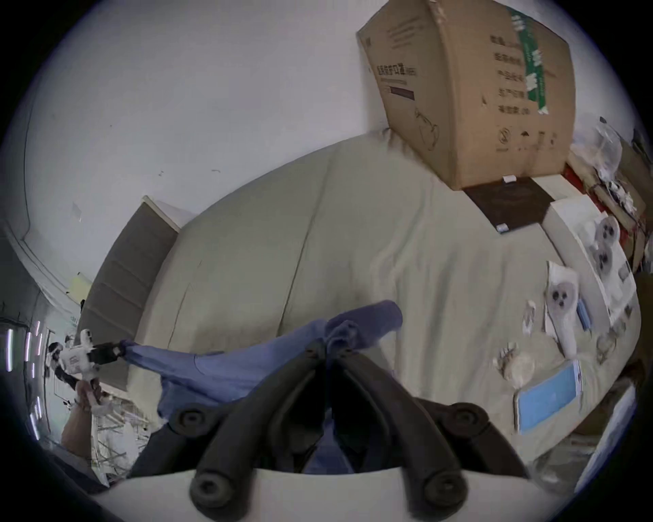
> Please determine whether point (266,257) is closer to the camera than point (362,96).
Yes.
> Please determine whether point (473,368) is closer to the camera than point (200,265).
Yes.
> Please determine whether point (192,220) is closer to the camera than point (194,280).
No.
